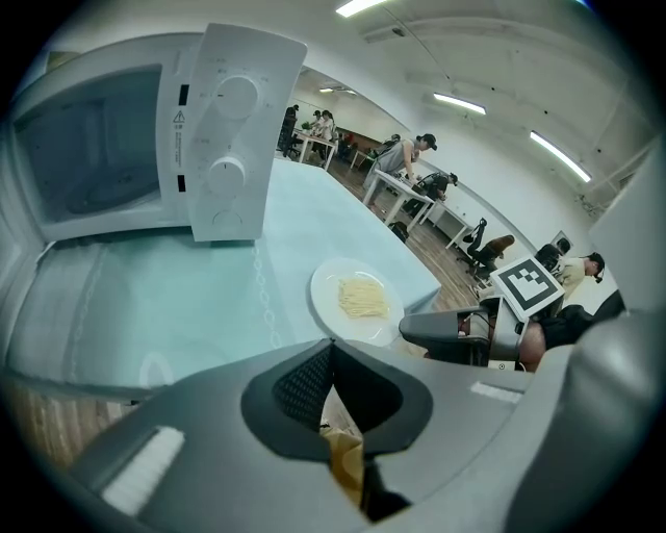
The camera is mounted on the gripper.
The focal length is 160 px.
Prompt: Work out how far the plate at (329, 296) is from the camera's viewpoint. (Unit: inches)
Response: 8.4 inches.

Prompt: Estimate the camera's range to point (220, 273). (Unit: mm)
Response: 176 millimetres.

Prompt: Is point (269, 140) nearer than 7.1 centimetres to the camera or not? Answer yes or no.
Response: No.

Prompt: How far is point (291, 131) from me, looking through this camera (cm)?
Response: 304.8 centimetres.

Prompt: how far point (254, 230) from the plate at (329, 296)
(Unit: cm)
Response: 14.0 centimetres.

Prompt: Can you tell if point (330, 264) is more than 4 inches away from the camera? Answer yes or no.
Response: Yes.

